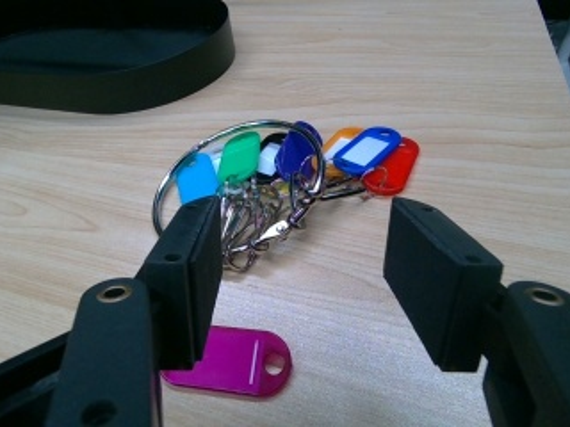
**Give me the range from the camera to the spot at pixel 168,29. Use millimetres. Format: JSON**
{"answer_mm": 369}

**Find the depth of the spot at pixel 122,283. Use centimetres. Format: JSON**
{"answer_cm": 7.1}

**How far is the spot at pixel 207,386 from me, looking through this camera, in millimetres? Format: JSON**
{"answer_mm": 128}

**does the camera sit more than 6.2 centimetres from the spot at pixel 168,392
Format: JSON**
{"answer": true}

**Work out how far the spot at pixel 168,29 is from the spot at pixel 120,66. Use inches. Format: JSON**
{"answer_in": 3.0}

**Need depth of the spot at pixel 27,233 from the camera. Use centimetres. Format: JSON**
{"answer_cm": 19.1}

